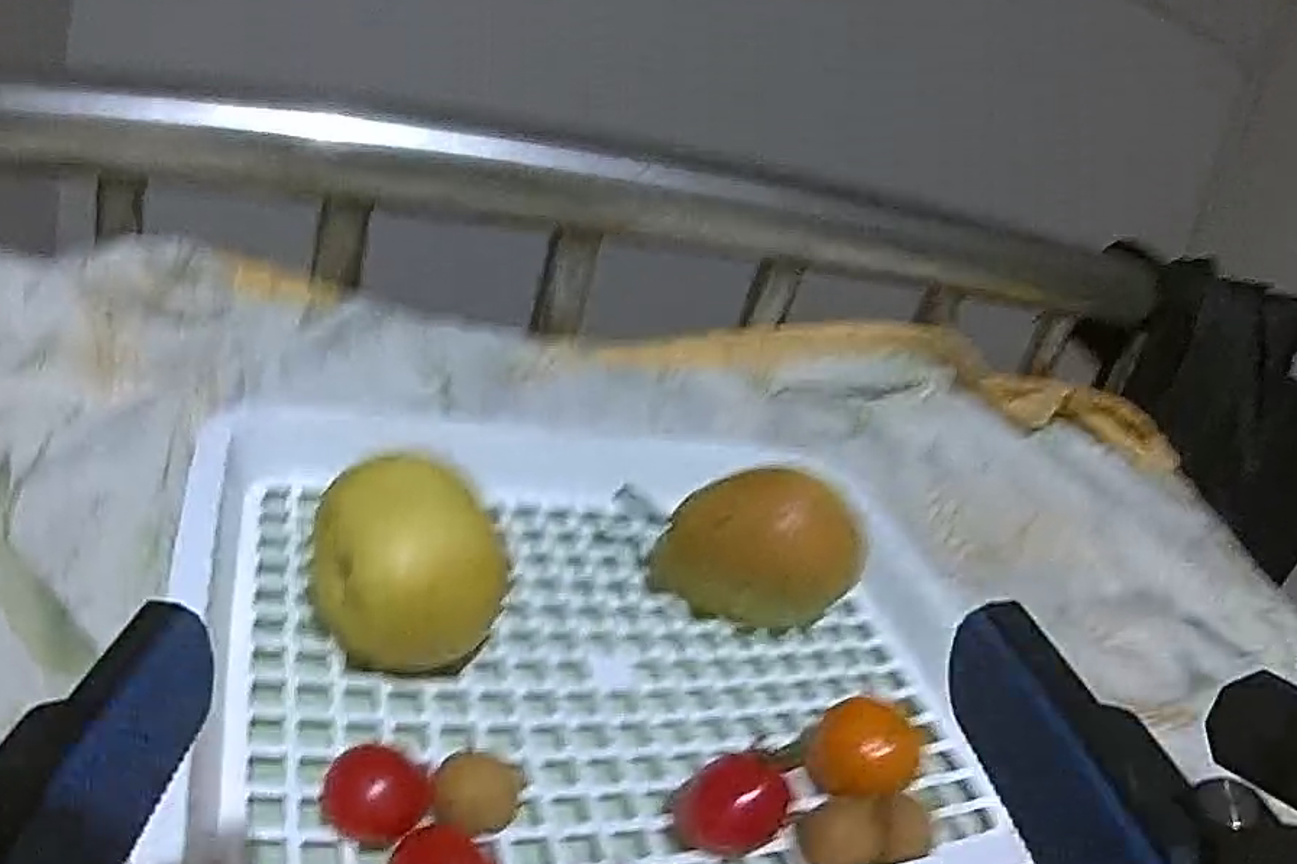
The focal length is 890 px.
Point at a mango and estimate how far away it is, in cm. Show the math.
Location: (760, 546)
Opposite edges: (723, 618), (811, 472)
Span in the image = √((811 − 723)² + (618 − 472)²) = 170 px
True span ≈ 6.9 cm
Distance = focal length × true span ÷ span in the image = 890 × 6.9 ÷ 170 = 36.1 cm
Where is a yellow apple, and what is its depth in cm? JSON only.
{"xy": [408, 560], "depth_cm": 26.5}
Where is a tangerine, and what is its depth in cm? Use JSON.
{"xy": [864, 746], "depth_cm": 27.0}
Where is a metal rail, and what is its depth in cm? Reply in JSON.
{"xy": [362, 152], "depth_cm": 47.0}
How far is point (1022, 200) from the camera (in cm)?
182.4
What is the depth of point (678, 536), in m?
0.352
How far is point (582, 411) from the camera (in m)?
0.476
